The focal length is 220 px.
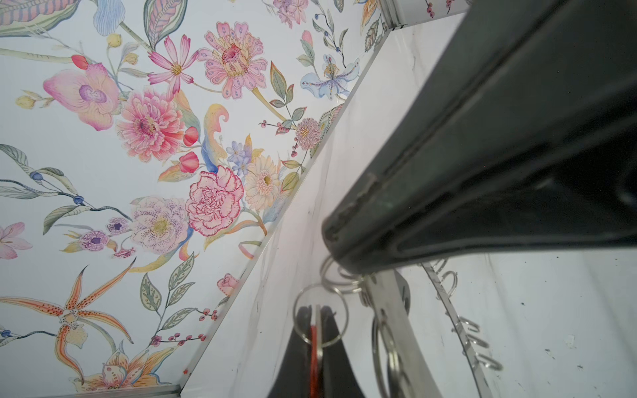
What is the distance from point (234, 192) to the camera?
565 millimetres

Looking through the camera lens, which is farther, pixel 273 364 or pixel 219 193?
pixel 219 193

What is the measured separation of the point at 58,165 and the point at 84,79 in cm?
13.7

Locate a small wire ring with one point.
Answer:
[320, 315]

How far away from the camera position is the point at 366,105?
622 mm

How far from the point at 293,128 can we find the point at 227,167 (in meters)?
0.21

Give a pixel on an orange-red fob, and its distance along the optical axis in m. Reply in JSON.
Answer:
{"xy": [314, 347], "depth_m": 0.072}

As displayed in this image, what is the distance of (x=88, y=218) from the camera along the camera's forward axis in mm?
400

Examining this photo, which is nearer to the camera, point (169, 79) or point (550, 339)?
point (550, 339)

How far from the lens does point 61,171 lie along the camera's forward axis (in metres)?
0.36

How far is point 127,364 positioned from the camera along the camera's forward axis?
19.46 inches

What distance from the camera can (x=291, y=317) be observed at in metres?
0.46

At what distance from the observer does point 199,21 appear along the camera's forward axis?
0.44 metres

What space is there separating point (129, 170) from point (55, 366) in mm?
366

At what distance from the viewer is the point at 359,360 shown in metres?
0.35

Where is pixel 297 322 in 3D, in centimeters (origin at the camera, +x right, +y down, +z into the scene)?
(-0.6, 4.5, 8.3)

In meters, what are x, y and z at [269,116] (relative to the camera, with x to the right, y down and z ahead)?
(-0.119, -0.187, 0.580)

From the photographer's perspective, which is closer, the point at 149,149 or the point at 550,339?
the point at 550,339

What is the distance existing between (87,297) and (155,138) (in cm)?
30.9
